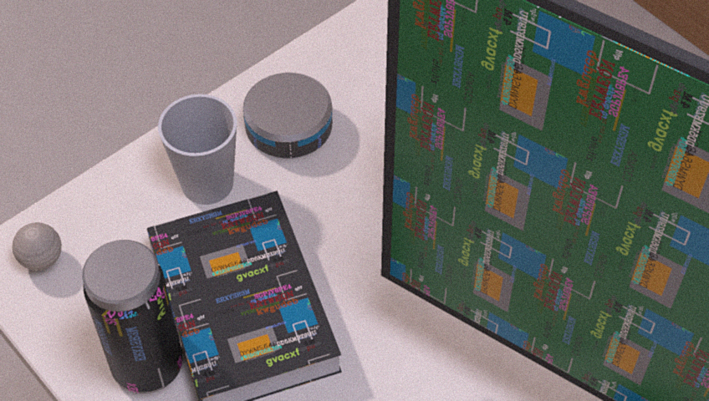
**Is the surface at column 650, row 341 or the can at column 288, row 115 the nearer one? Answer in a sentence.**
Between the surface at column 650, row 341 and the can at column 288, row 115, the one more in the foreground is the surface at column 650, row 341.

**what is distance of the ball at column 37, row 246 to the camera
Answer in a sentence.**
The ball at column 37, row 246 is at a depth of 110.4cm.

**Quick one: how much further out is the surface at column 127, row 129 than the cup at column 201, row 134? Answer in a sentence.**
The camera's distance to the surface at column 127, row 129 is greater than its distance to the cup at column 201, row 134 by 104.2cm.

